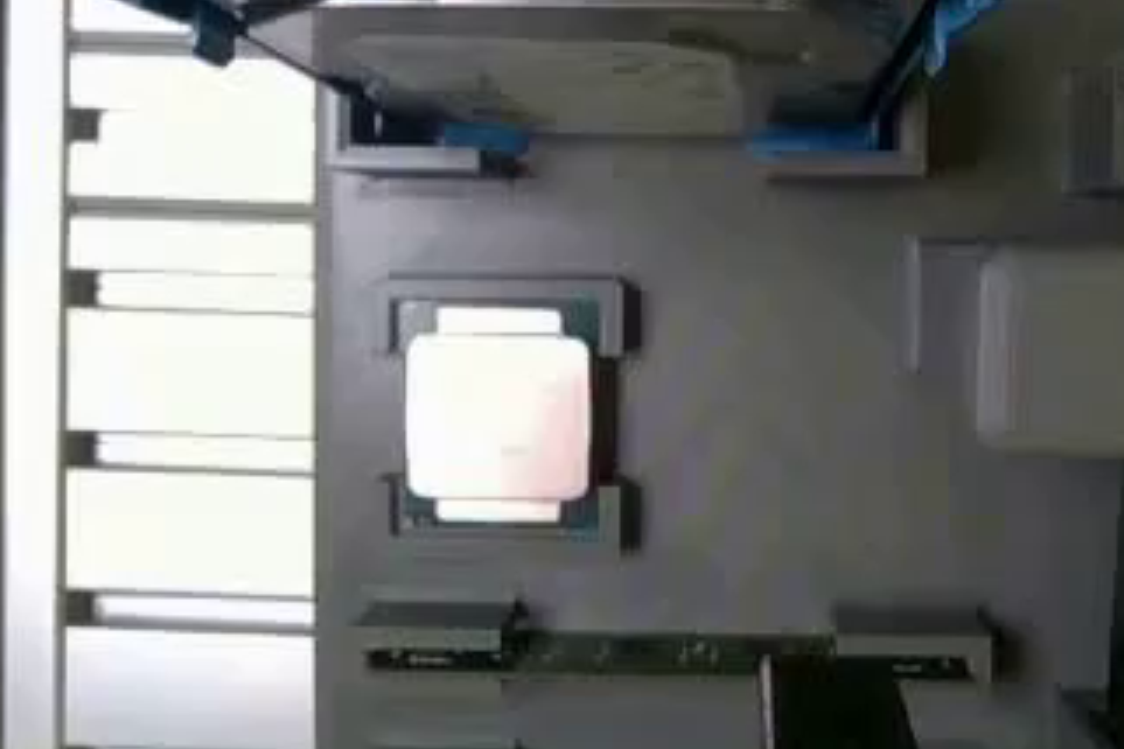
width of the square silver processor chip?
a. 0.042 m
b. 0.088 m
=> a. 0.042 m
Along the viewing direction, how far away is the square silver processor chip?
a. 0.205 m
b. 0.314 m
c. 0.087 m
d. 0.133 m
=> b. 0.314 m
